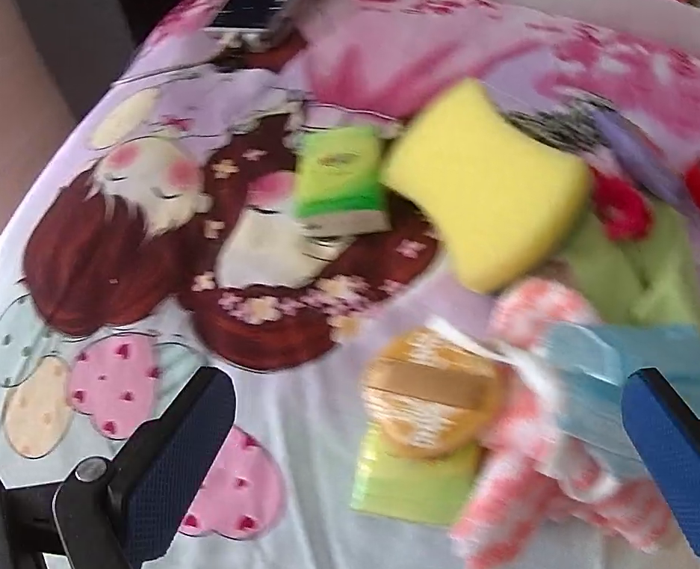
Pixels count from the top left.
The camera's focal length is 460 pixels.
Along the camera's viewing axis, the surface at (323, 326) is 0.229 meters out.
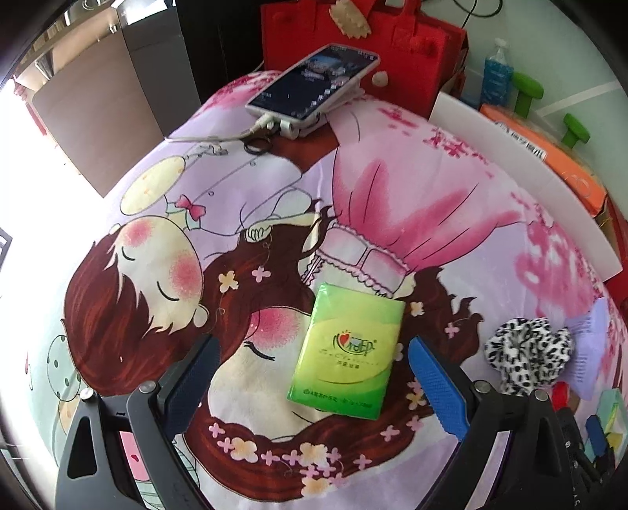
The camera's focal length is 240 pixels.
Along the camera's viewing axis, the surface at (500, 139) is 0.197 meters out.
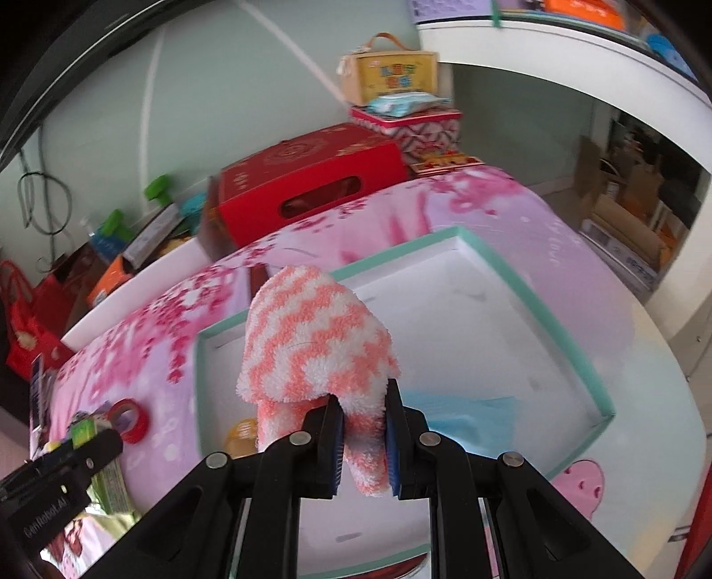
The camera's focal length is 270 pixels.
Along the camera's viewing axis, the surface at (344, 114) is 0.558 meters out.
